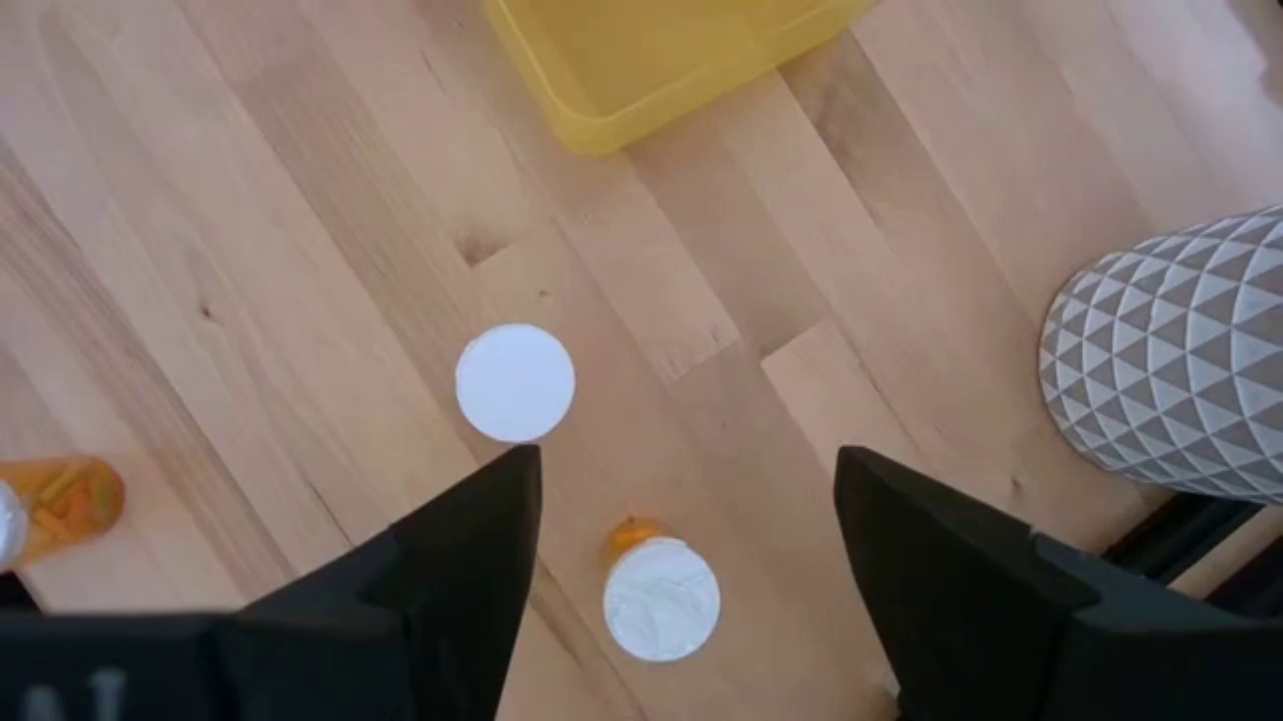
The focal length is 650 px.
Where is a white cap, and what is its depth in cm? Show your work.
Location: (662, 601)
Edge pixels: (619, 560), (703, 644)
Span in the image = √((703 − 619)² + (644 − 560)²) = 119 px
Physical span ≈ 4.5 cm
Distance = focal length × physical span / span in the image = 650 × 4.5 / 119 = 24.6 cm
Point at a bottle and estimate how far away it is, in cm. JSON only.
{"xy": [61, 491], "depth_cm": 24.9}
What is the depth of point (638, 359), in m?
0.315
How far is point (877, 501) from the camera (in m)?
0.092
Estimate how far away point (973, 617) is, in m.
0.071
